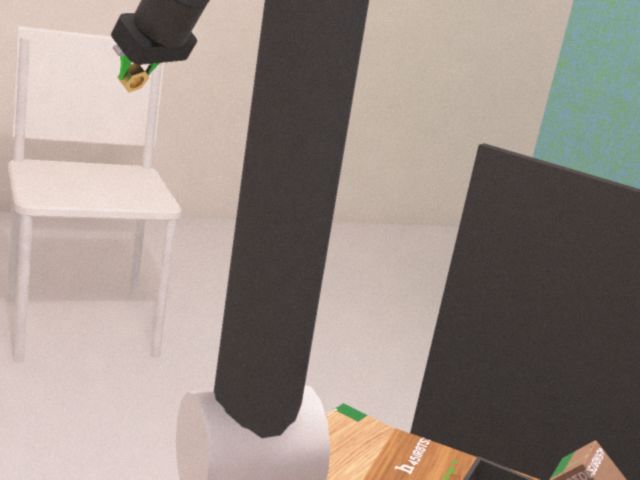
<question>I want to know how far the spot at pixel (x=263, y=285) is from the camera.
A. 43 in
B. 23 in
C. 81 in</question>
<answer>B</answer>
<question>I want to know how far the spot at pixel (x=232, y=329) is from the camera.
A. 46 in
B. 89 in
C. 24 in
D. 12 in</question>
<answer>C</answer>
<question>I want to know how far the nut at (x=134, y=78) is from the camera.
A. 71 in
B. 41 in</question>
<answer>B</answer>
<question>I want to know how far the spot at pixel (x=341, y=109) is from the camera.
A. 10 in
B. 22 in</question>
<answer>B</answer>
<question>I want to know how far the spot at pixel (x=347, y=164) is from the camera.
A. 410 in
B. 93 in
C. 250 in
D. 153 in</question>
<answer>D</answer>
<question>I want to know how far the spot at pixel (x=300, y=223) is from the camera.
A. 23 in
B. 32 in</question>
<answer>A</answer>
